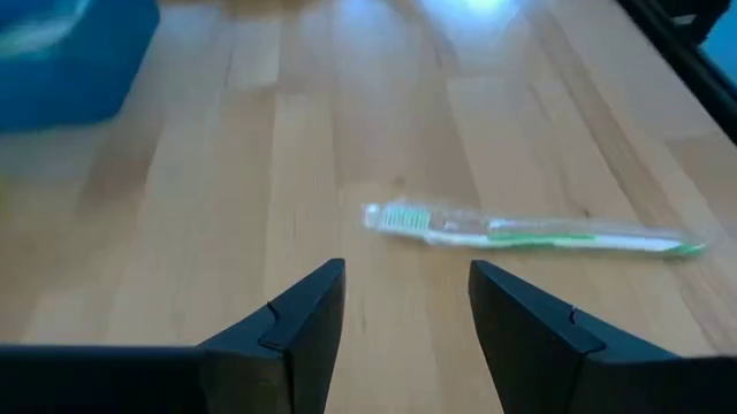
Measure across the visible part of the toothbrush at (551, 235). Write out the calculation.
Physical span ≈ 20.2 cm
Endpoints: (364, 218), (701, 250)
Span in pixels = √((701 - 364)² + (250 - 218)²) = 339 px
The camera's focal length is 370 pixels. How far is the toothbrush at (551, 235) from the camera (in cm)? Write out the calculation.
Depth = focal length · physical span / span in pixels = 370 · 20.2 / 339 = 22.0 cm
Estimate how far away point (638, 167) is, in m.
0.251
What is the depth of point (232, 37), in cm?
36.7
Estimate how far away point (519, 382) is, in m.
0.077
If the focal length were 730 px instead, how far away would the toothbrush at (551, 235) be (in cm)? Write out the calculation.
Depth = focal length · physical span / span in pixels = 730 · 20.2 / 339 = 43.5 cm
